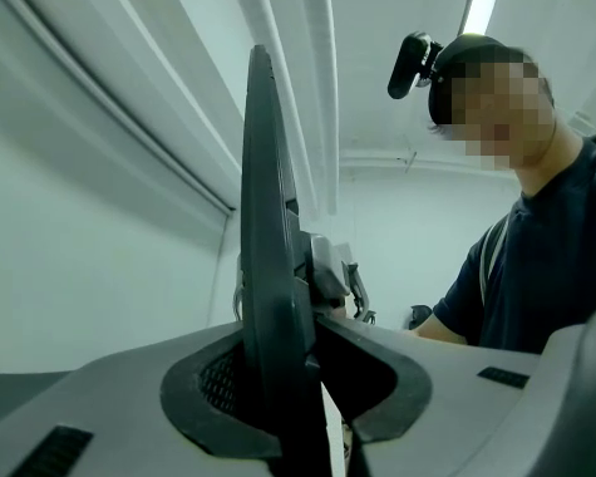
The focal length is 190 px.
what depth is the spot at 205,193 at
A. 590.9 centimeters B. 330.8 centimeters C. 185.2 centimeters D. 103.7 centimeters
D.
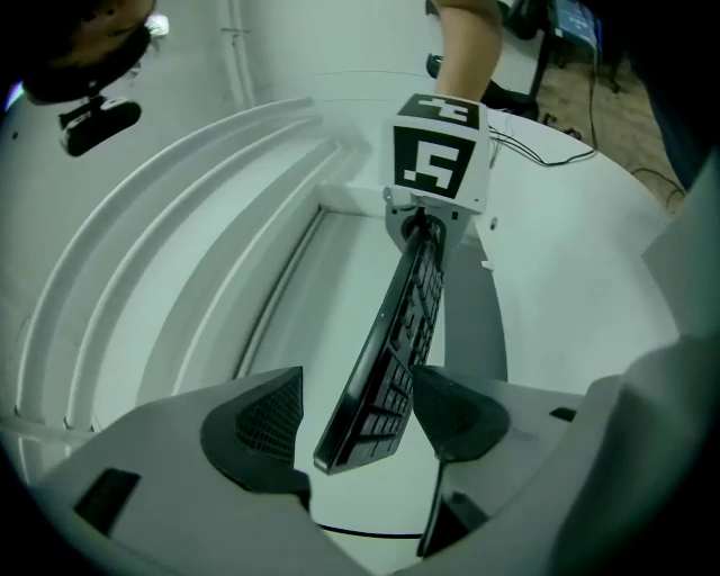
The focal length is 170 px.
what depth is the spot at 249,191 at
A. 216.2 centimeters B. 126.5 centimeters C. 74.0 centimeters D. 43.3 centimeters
C.
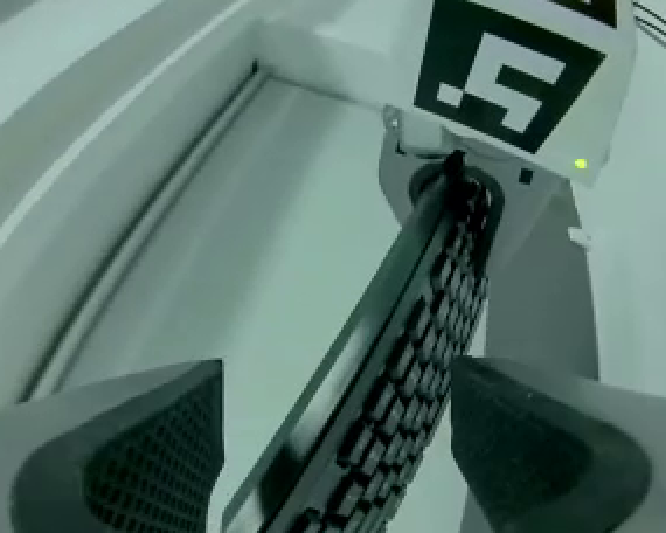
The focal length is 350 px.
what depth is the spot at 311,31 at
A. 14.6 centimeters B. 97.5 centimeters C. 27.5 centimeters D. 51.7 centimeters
B.
